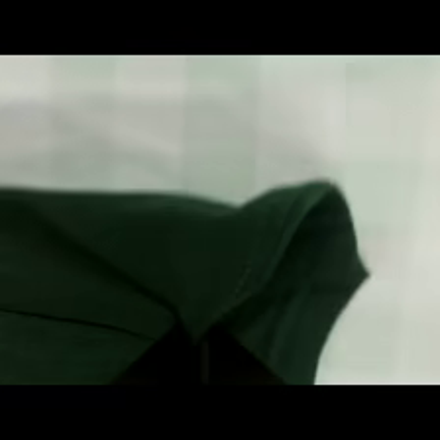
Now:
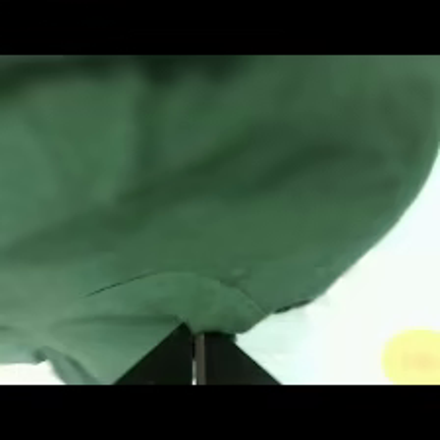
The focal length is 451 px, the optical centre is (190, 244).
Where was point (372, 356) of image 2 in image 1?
out of view
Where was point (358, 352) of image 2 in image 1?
out of view
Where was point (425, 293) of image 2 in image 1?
out of view
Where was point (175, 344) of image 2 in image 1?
on the gripper
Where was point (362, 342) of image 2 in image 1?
out of view
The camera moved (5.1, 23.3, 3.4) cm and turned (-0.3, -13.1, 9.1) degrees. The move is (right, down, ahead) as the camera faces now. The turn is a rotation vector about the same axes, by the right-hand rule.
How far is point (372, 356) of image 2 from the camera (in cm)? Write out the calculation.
Match in image 1: out of view, so can't triangulate
Depth by eye: about 25.6 cm
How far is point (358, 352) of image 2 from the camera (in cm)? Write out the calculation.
Match in image 1: out of view, so can't triangulate
Depth by eye: about 25.9 cm
